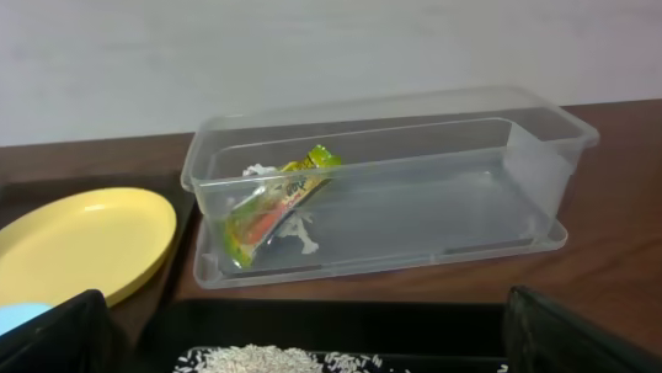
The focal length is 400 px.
Would the gripper still be short of the tub near <523, 154> after advancing 15 centimetres in the direction it points? (yes/no) -> Yes
Is the tub near <523, 154> sitting left or right of the fingertips? -> Right
